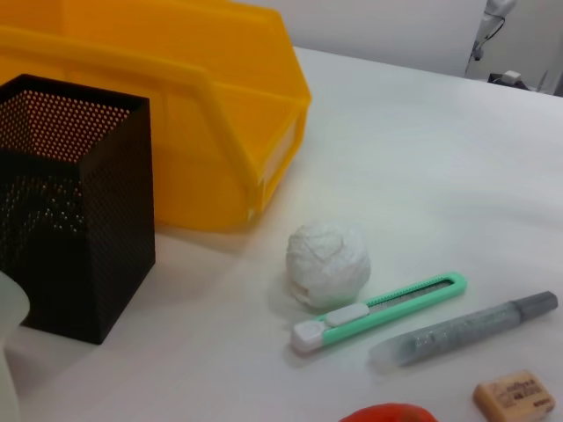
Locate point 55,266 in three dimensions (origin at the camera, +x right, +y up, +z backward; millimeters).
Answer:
(-102, -25, -252)

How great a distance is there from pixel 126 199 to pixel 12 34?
12.5cm

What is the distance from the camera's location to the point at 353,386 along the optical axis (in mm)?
275

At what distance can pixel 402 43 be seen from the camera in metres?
0.721

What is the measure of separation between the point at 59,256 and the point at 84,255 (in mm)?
13

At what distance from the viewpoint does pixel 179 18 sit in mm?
408

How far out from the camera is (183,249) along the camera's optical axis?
351 millimetres

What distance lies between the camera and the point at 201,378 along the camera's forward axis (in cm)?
26.9

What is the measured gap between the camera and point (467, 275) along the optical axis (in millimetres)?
358

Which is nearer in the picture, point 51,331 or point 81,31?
point 51,331

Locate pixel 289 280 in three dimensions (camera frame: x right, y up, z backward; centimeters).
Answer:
(0.9, -4.2, -33.2)

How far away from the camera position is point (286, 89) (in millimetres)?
418

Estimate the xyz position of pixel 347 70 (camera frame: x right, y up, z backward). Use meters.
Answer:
(0.088, 0.177, -0.665)

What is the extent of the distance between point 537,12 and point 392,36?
1909 millimetres

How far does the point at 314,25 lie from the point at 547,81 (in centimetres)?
153.2

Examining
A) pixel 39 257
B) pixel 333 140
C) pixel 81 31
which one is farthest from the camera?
pixel 333 140

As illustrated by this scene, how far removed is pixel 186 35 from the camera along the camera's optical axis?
41.3cm

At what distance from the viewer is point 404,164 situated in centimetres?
47.8

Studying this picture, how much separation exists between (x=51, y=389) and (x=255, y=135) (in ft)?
0.808

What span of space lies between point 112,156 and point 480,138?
0.409m

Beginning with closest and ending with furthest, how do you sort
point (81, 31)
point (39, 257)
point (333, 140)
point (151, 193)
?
point (39, 257) < point (151, 193) < point (81, 31) < point (333, 140)

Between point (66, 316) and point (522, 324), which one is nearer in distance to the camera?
point (66, 316)

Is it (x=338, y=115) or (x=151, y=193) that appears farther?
(x=338, y=115)
